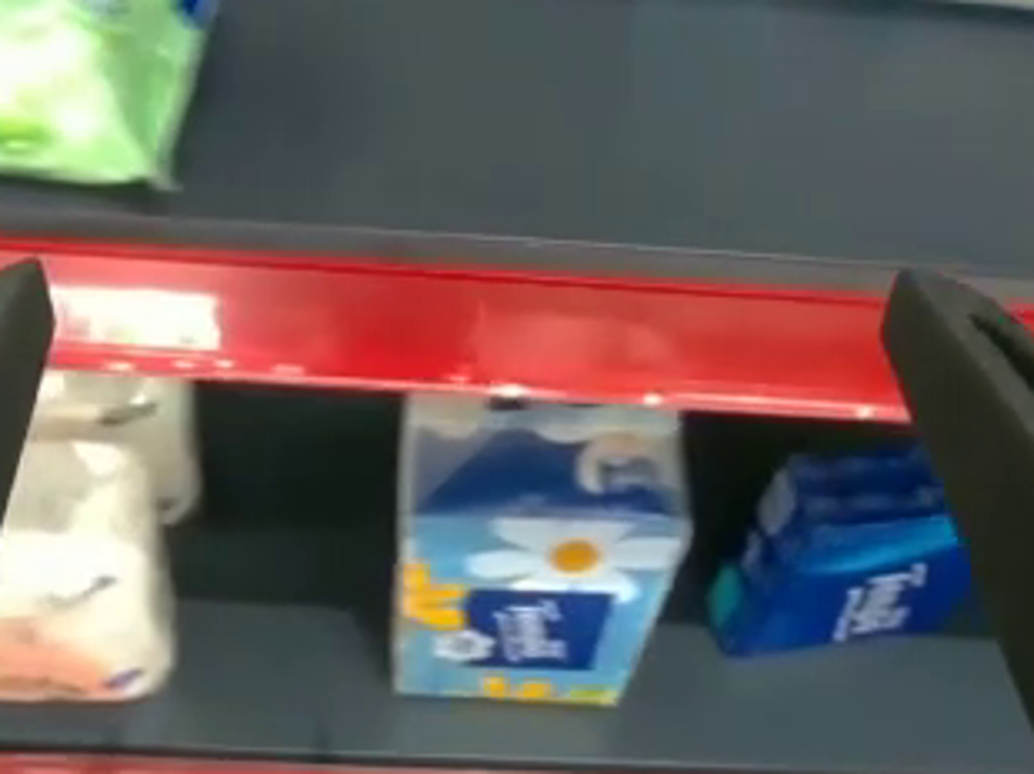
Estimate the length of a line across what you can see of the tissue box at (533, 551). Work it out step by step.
Actual size ≈ 13.7 cm
Edges: (400, 544), (680, 559)
Size in the image = √((680 − 400)² + (559 − 544)²) = 280 px
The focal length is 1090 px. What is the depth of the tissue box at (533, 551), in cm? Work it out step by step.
Depth = focal length × actual size ÷ size in the image = 1090 × 13.7 ÷ 280 = 53.3 cm
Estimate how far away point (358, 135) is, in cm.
34.8
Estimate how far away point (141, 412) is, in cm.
62.5
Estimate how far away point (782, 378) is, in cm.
32.1
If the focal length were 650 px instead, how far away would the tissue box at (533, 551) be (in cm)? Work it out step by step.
Depth = focal length × actual size ÷ size in the image = 650 × 13.7 ÷ 280 = 31.8 cm
